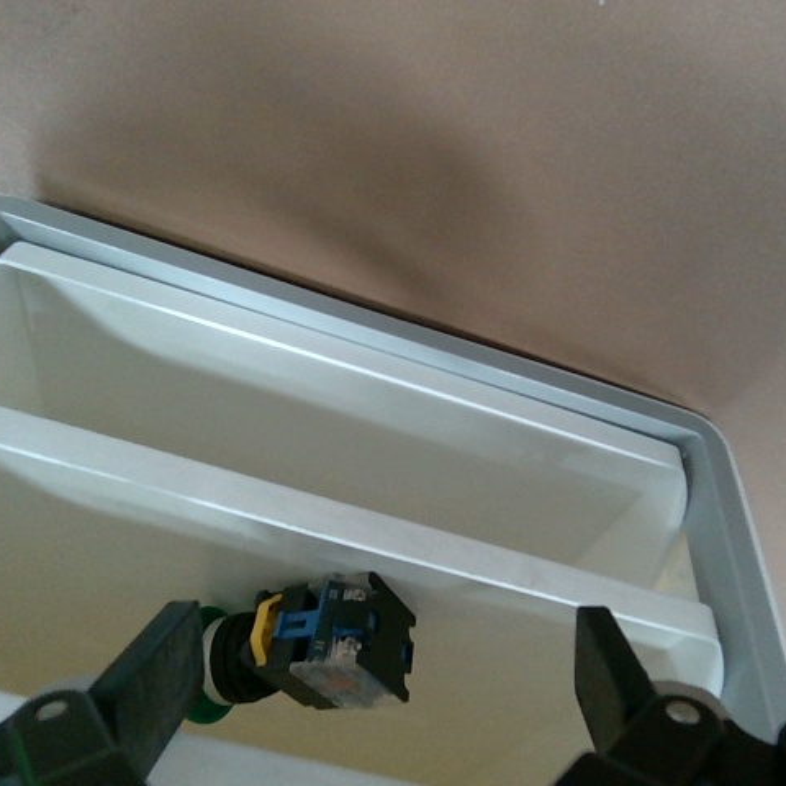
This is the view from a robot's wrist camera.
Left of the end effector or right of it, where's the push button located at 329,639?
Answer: The answer is left.
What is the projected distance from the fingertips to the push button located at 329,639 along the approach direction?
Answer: The push button located at 329,639 is 2.5 cm ahead.
